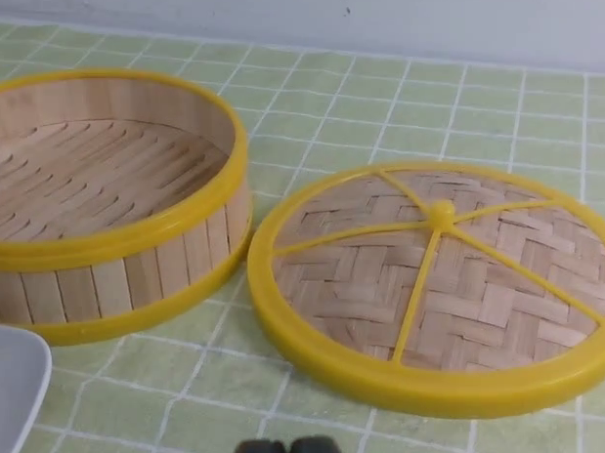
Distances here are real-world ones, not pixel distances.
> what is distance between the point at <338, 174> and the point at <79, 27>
41 centimetres
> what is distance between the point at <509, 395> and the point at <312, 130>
32 centimetres
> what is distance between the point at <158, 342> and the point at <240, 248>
9 centimetres
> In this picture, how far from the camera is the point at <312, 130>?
71 centimetres
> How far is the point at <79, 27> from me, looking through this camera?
90 centimetres
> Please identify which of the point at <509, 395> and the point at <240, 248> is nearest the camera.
the point at <509, 395>
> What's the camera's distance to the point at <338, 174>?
61 centimetres
